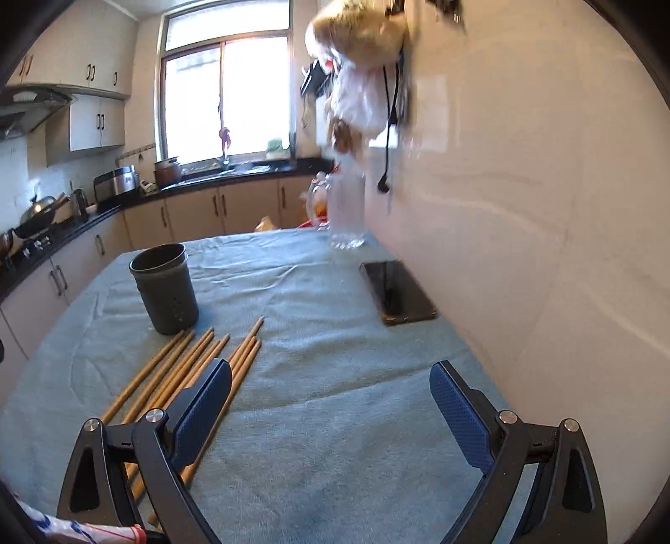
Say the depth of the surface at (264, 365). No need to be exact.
~0.26 meters.
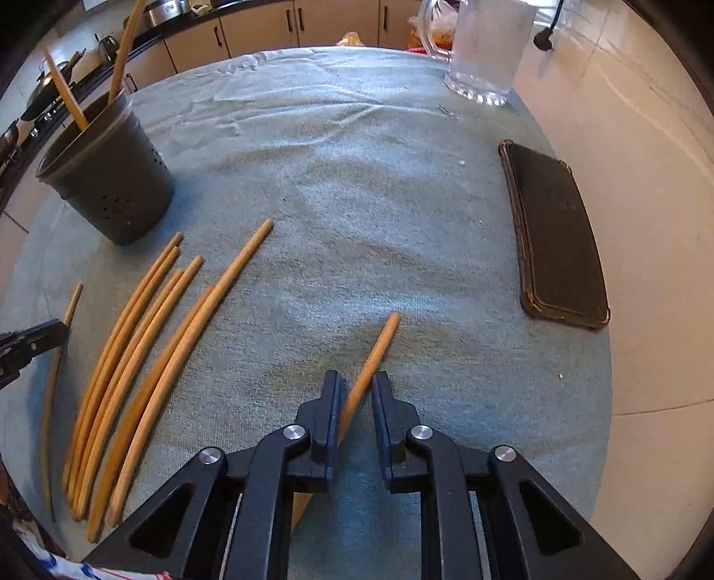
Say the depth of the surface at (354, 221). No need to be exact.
~0.15 meters.
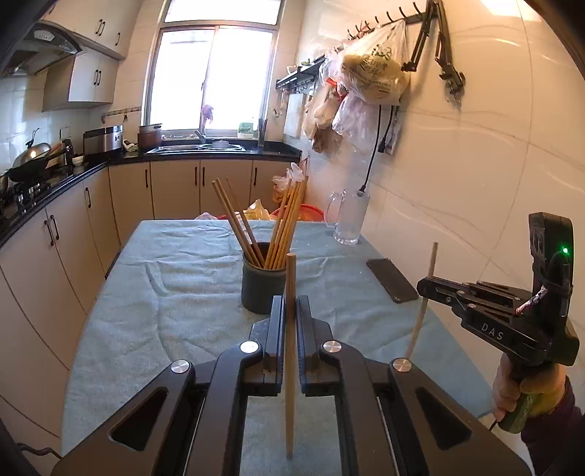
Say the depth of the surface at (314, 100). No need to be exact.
~1.12 meters.
